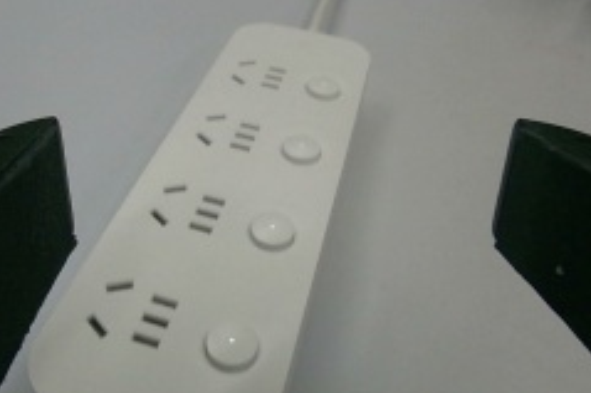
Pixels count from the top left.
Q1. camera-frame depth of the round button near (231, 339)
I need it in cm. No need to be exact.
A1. That's 14 centimeters.

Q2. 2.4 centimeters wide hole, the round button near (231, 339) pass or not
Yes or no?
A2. yes

